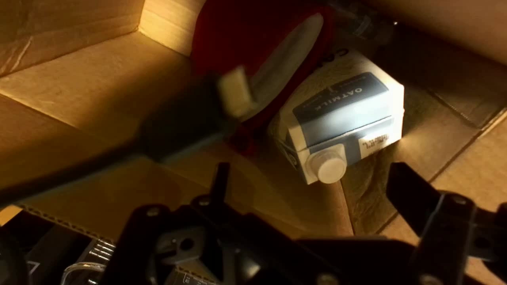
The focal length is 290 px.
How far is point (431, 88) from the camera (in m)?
0.249
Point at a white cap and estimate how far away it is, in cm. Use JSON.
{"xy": [328, 163], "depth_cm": 23.2}
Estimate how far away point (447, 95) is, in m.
0.229
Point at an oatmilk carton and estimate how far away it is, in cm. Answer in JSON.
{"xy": [337, 122], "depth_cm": 23.1}
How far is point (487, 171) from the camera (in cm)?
18.5
